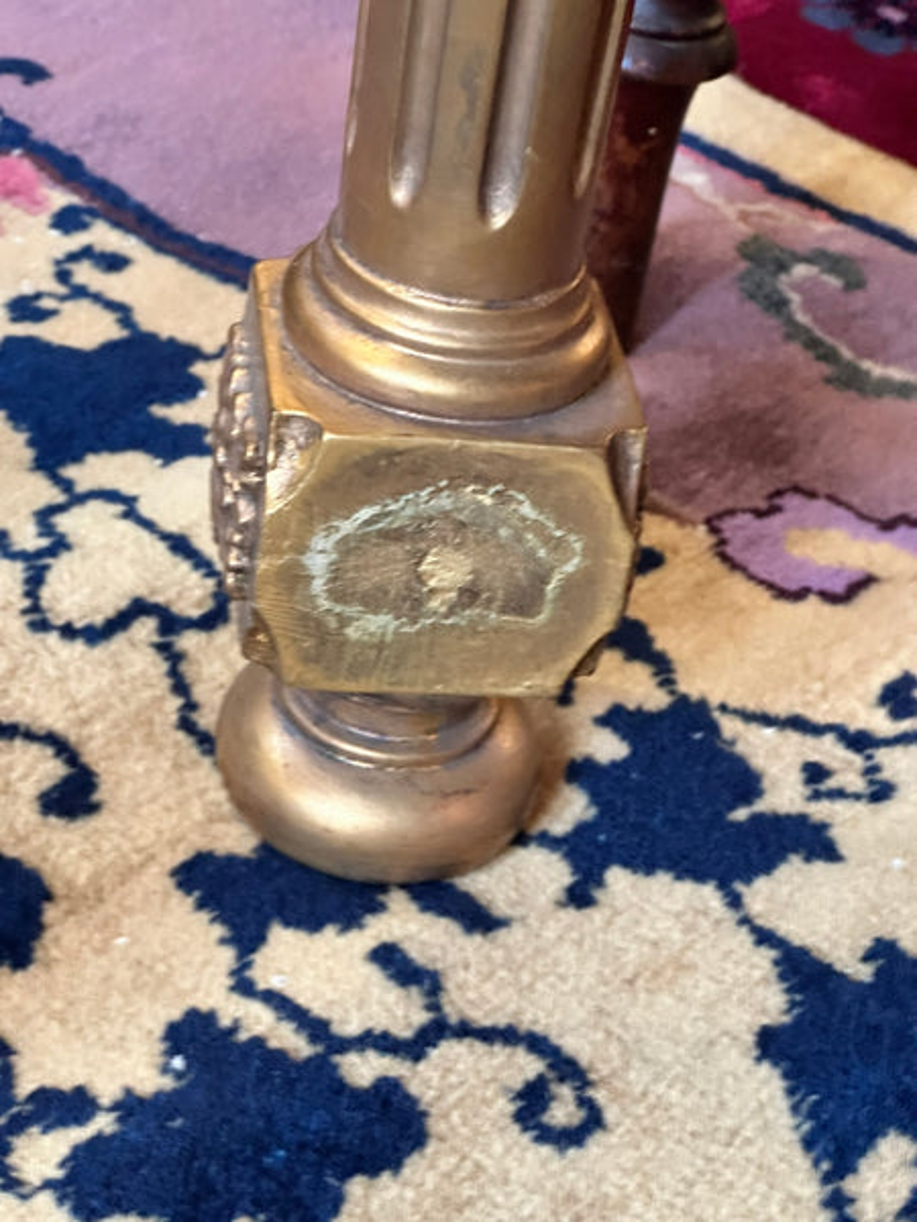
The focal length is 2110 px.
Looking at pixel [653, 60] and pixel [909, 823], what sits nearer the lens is pixel [909, 823].
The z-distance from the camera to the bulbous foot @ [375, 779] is 15.6 inches.
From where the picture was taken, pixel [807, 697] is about 18.1 inches away.
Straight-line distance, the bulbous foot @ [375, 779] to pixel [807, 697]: 4.4 inches.
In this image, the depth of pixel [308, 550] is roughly 13.8 inches.
